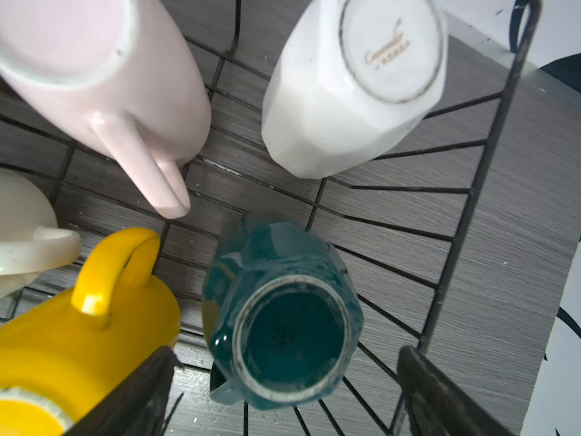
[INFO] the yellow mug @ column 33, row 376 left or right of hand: left
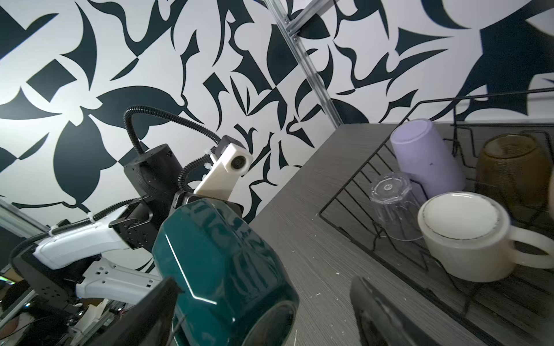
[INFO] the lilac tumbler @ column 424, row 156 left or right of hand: right
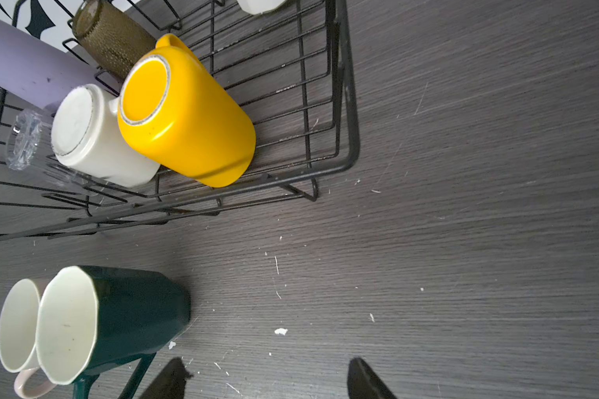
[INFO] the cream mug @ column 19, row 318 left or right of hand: left
